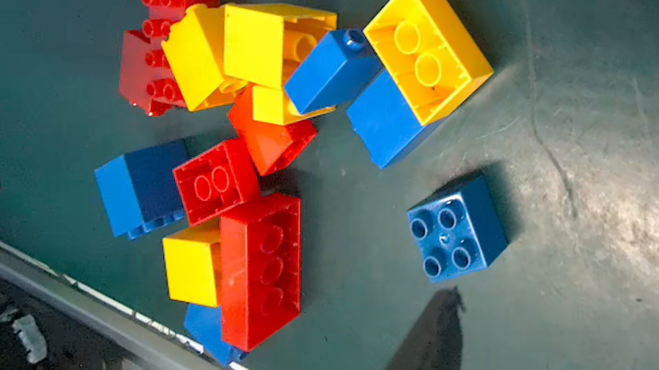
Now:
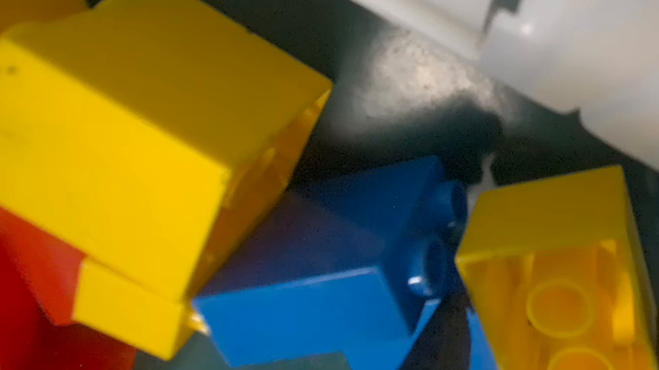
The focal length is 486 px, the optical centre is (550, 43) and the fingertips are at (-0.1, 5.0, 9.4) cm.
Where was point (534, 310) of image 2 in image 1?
[399, 43]
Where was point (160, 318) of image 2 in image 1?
[277, 101]
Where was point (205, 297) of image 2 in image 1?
[287, 81]
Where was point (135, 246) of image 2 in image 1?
[265, 68]
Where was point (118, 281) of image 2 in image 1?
[263, 90]
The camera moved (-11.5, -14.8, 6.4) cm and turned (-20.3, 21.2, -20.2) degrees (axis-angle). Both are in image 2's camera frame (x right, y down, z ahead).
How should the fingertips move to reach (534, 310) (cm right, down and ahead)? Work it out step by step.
Same point in image 1: (399, 43)
Lens distortion: small
Without the rotation = (399, 43) rotated by (20.3, -21.2, 20.2) degrees = (187, -268)
Disparity in y = -268 − 310 = -578 px
Pixels from centre = -268 − 43 = -311 px
Depth = (focal length × move down − pixels from centre × move ahead) ÷ disparity = (486 × (-14.8) − (-311) × 6.4) ÷ (-578) = (-7192.8 − (-1990.4)) ÷ (-578) = -5202.4 ÷ (-578) = 9.0 cm
Right of the camera ≈ -0.3 cm
Down from the camera ≈ 4.6 cm
Offset = (right, down, depth) − fingertips = (-0.3, 4.6, 9.0) − (-0.1, 5.0, 9.4) = (-0.2, -0.4, -0.4) cm
Would closing now pinch that exact spot? yes
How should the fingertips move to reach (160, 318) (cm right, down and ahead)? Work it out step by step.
Same point in image 1: (277, 101)
Lens distortion: small
Without the rotation = (277, 101) rotated by (20.3, -21.2, 20.2) degrees = (-42, -273)
Disparity in y = -273 − 318 = -591 px
Pixels from centre = -273 − 43 = -316 px
Depth = (focal length × move down − pixels from centre × move ahead) ÷ disparity = (486 × (-14.8) − (-316) × 6.4) ÷ (-591) = (-7192.8 − (-2022.4)) ÷ (-591) = -5170.4 ÷ (-591) = 8.7 cm
Right of the camera ≈ -7.1 cm
Down from the camera ≈ 4.7 cm
Offset = (right, down, depth) − fingertips = (-7.1, 4.7, 8.7) − (-0.1, 5.0, 9.4) = (-7.0, -0.3, -0.7) cm
Would closing now pinch that exact spot? no
